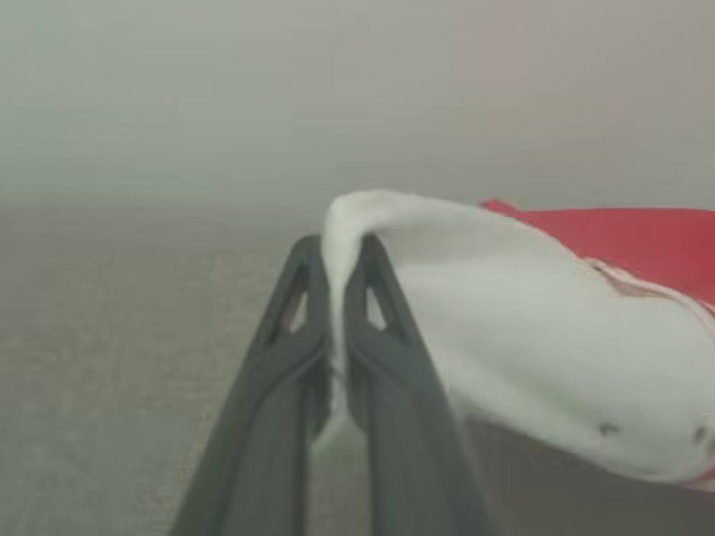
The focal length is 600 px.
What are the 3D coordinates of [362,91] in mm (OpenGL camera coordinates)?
(3, 141, -468)

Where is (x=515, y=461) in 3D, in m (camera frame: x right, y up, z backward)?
(0.063, -0.077, -0.248)

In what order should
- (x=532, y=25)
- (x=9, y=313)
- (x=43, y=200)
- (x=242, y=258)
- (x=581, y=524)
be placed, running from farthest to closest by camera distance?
(x=43, y=200), (x=532, y=25), (x=242, y=258), (x=9, y=313), (x=581, y=524)

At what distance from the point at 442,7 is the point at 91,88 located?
281 millimetres

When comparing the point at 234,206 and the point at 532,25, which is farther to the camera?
the point at 234,206

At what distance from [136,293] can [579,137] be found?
372mm

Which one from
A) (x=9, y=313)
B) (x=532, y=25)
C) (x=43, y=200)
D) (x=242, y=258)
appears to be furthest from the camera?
(x=43, y=200)

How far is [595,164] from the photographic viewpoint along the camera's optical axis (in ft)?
1.67

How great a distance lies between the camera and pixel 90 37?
44.1 cm

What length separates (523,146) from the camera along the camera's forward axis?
1.634 feet

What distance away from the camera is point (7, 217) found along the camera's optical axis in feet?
1.19

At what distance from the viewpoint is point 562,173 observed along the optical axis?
0.51 m

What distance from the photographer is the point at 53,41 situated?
0.44 m

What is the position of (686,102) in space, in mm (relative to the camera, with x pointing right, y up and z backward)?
(269, 135, -475)

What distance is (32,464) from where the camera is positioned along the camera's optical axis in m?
0.23

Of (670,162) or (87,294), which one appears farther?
(670,162)

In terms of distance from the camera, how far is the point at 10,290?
306 millimetres

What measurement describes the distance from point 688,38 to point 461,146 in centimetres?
19.3

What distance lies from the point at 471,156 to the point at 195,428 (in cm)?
34.2

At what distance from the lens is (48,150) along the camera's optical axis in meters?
0.50

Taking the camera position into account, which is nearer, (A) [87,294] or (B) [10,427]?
(B) [10,427]

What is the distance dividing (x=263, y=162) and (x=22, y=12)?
211 millimetres

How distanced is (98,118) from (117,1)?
9.9cm
